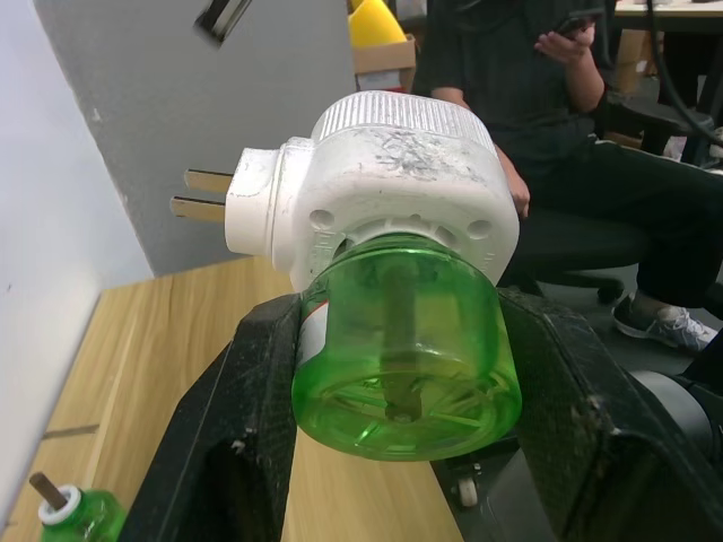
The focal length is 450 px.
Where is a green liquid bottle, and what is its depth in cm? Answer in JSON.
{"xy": [404, 377], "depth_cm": 7.0}
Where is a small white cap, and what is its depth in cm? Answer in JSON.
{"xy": [51, 516], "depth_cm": 24.2}
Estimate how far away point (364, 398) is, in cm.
7.4
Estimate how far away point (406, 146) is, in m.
0.092
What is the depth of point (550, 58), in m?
0.903
